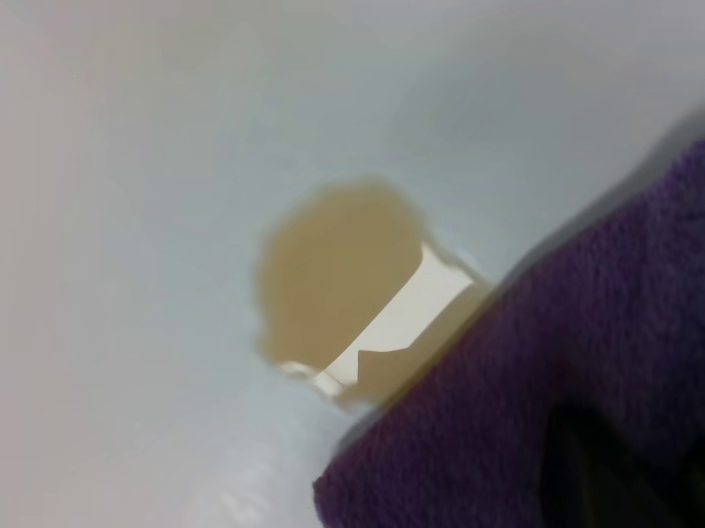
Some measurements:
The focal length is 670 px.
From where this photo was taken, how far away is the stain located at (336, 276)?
Depth: 15.3 centimeters.
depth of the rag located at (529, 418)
I'd say 12.8 centimeters.
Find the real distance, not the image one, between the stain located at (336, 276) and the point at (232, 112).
The distance is about 4.4 centimeters.
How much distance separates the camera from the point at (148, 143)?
It's about 15.6 centimeters away.
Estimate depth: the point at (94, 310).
The depth is 16.2 centimeters.
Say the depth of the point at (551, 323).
12.8 centimeters.
